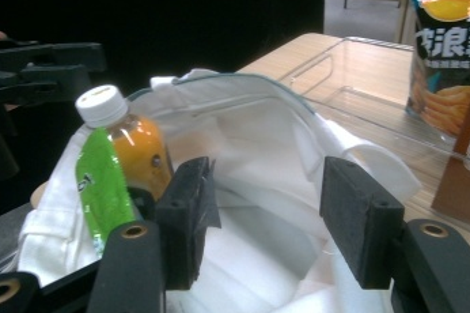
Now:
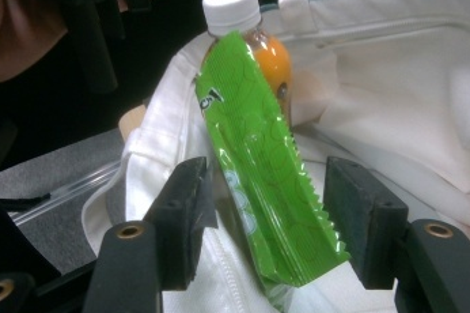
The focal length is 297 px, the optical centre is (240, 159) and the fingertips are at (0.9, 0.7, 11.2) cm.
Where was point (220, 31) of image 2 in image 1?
[94, 125]
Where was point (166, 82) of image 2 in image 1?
[65, 161]
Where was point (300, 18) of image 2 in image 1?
[171, 98]
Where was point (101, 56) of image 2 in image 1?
out of view
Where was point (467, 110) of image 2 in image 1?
[304, 153]
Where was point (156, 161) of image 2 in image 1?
[53, 236]
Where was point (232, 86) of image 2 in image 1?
[99, 171]
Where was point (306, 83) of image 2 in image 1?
[198, 141]
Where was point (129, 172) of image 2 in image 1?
[24, 252]
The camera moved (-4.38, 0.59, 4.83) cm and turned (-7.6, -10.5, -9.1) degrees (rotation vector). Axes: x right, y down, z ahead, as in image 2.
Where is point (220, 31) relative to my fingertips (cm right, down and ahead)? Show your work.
In image 1: (94, 125)
Lens distortion: small
With the camera's turn undone = (94, 125) rotated by (7.6, 10.5, 9.1) degrees = (163, 70)
Shift in x = 163 - 220 = -57 px
Pixels from centre = 163 - 240 = -77 px
Depth = (focal length * move right - pixels from centre * move ahead) / shift = (297 * (-4.38) - (-77) * 4.83) / (-57) = (-1300.86 - (-371.91)) / (-57) = -928.95 / (-57) = 16.3 cm
Right of the camera = (x - centre x) * depth / focal length = (220 - 240) * 16.3 / 297 = -1.1 cm
Down from the camera = (y - centre y) * depth / focal length = (31 - 159) * 16.3 / 297 = -7.0 cm
Offset = (right, down, depth) - fingertips = (-1.1, -7.0, 16.3) - (0.9, 0.7, 11.2) = (-2.0, -7.7, 5.1) cm
If I closed now, would that point be between the fingertips? no
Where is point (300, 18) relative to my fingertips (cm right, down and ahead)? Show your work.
In image 1: (171, 98)
Lens distortion: small
With the camera's turn undone = (171, 98) rotated by (7.6, 10.5, 9.1) degrees = (239, 51)
Shift in x = 239 - 300 = -61 px
Pixels from centre = 239 - 240 = -1 px
Depth = (focal length * move right - pixels from centre * move ahead) / shift = (297 * (-4.38) - (-1) * 4.83) / (-61) = (-1300.86 - (-4.83)) / (-61) = -1296.03 / (-61) = 21.2 cm
Right of the camera = (x - centre x) * depth / focal length = (300 - 240) * 21.2 / 297 = 4.3 cm
Down from the camera = (y - centre y) * depth / focal length = (18 - 159) * 21.2 / 297 = -10.1 cm
Offset = (right, down, depth) - fingertips = (4.3, -10.1, 21.2) - (0.9, 0.7, 11.2) = (3.4, -10.8, 10.0) cm
If I closed now, would that point be between the fingertips? no
